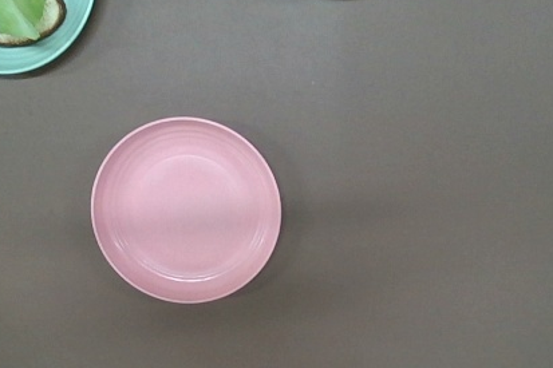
From this photo, how wide is the pink plate near (x=185, y=196)?
A: 41.8cm
B: 19.6cm
Answer:
B
